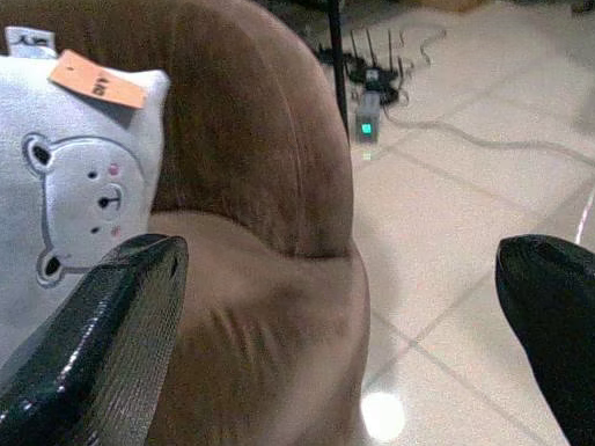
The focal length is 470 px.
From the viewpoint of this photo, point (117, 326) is 6.7cm away.
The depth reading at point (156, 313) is 8.2cm.
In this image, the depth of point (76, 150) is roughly 26.8cm.
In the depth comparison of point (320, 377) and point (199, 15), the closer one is point (320, 377).
